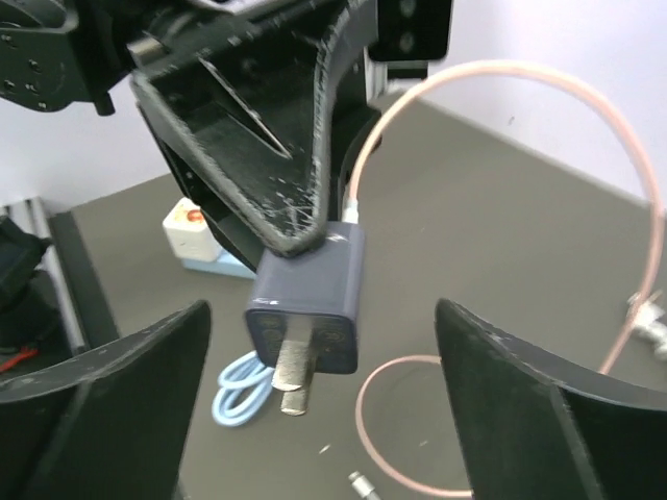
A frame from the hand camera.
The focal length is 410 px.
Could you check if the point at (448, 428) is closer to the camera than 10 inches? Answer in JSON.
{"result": false}
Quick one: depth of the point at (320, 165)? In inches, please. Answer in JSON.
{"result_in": 4.7}
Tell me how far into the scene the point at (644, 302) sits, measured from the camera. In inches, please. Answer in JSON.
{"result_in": 18.0}
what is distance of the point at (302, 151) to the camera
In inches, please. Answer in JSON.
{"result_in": 4.9}
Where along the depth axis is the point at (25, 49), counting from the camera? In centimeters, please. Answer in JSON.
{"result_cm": 19.9}
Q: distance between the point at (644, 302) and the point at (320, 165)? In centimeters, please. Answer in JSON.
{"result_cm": 49.8}
